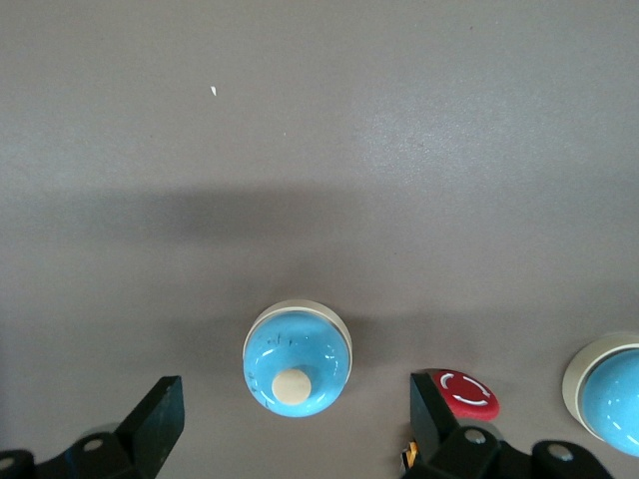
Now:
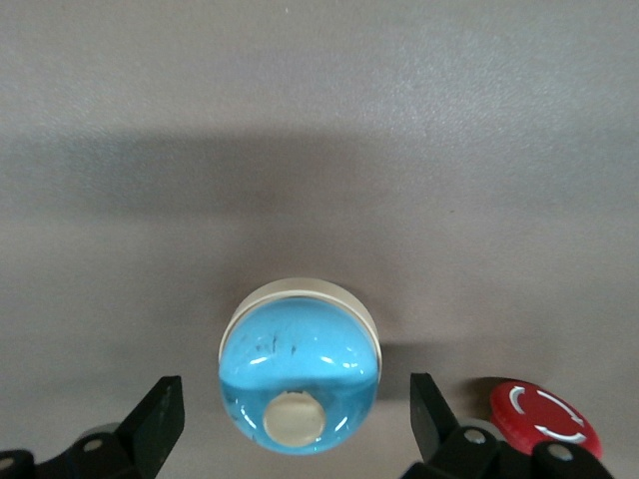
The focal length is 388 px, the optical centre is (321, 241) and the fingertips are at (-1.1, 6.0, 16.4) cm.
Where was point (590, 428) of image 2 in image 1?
[494, 397]
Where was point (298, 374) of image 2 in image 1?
[294, 358]
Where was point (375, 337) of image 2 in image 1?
[347, 339]
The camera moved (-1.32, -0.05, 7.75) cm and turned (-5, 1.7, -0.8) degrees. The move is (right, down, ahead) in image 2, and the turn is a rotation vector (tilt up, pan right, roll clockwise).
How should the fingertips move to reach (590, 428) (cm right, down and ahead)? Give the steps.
Same point in image 1: (494, 397)
Lens distortion: small
Corrected for the turn = (494, 397) rotated by (5, -1.7, 0.8) degrees = (474, 359)
Disparity in x = 474 - 590 = -116 px
Pixels from centre = 474 - 321 = 153 px
Depth = (focal length · move right - pixels from centre · move ahead) / disparity = (388 · (-1.32) - 153 · 7.75) / (-116) = (-512.16 - 1185.75) / (-116) = -1697.91 / (-116) = 14.6 cm
Right of the camera ≈ 10.2 cm
Down from the camera ≈ 7.2 cm
Offset = (right, down, depth) - fingertips = (10.2, 7.2, 14.6) - (-1.1, 6.0, 16.4) = (11.3, 1.2, -1.8) cm
Between the fingers? no
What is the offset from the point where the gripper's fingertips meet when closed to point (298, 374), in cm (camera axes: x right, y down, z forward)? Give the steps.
Same point in image 1: (294, 358)
Lens distortion: small
Corrected for the turn = (294, 358) rotated by (5, -1.7, 0.8) degrees = (282, 322)
Disparity in y = 322 - 374 = -52 px
Pixels from centre = 322 - 241 = 81 px
Depth = (focal length · move down - pixels from centre · move ahead) / disparity = (388 · (-0.05) - 81 · 7.75) / (-52) = (-19.4 - 627.75) / (-52) = -647.15 / (-52) = 12.4 cm
Right of the camera = (x - centre x) · depth / focal length = (298 - 321) · 12.4 / 388 = -0.7 cm
Down from the camera = (y - centre y) · depth / focal length = (374 - 241) · 12.4 / 388 = 4.3 cm
Offset = (right, down, depth) - fingertips = (-0.7, 4.3, 12.4) - (-1.1, 6.0, 16.4) = (0.4, -1.7, -4.0) cm
Between the fingers? no
